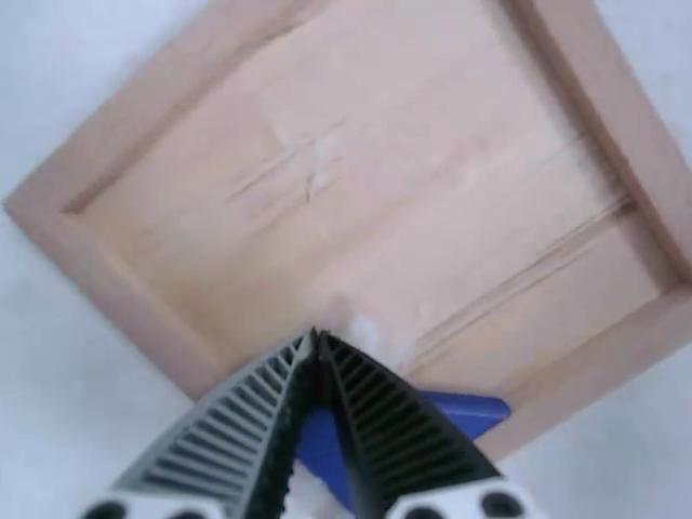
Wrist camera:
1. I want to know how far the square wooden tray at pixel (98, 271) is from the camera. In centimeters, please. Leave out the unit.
11.9
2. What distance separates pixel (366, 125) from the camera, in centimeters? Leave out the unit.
11.0
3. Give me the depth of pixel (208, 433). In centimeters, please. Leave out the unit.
9.1
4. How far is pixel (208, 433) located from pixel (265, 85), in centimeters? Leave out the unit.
7.3
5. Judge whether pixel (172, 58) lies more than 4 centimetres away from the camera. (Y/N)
Y
